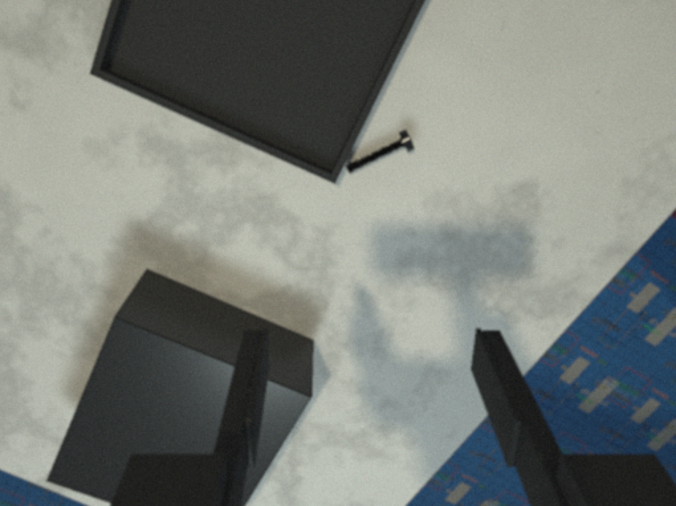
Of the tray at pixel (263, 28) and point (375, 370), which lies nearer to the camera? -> tray at pixel (263, 28)
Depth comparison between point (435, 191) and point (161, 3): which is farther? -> point (435, 191)
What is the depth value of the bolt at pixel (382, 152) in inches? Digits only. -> 11.1
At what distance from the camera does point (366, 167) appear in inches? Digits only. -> 11.6
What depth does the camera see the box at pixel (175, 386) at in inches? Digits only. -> 11.1
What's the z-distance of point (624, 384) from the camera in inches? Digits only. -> 47.6
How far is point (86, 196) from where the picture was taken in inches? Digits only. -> 11.7
